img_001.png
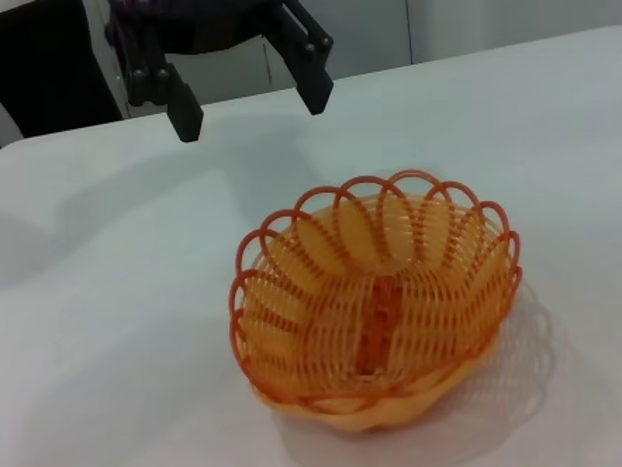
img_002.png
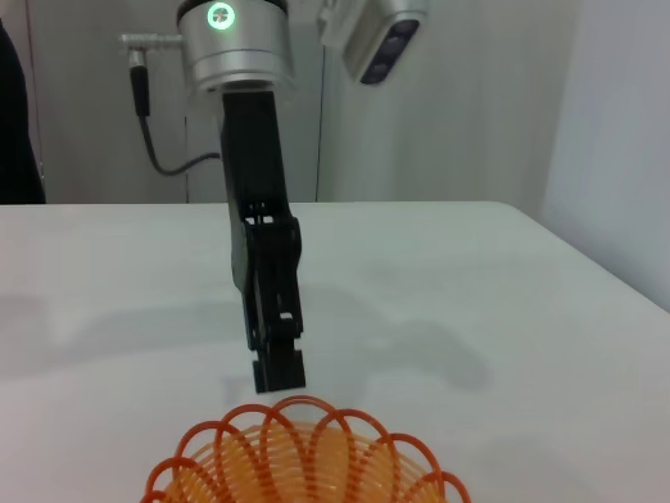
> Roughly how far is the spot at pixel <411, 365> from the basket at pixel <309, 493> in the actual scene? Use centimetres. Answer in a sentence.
The distance is about 19.3 cm.
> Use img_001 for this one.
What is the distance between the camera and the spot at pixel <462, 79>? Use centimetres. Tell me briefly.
Around 74.4 cm.
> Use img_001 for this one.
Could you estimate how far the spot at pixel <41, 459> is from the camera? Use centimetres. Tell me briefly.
Roughly 40.4 cm.
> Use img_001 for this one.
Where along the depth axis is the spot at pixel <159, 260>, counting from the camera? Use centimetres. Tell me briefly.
54.2 cm or so.
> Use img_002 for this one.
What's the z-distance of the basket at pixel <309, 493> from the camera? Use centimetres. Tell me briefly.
Depth: 36.7 cm.
